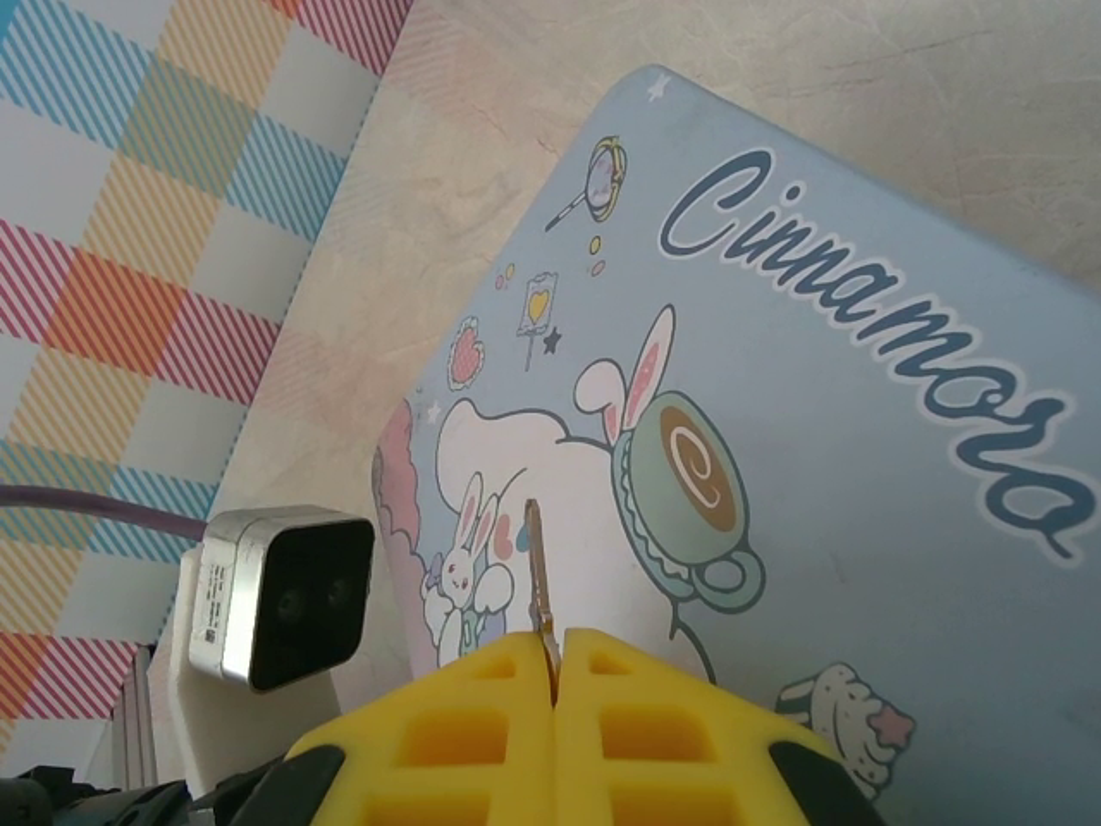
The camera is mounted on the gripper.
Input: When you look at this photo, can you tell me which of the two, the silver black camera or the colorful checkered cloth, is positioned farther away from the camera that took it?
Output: the colorful checkered cloth
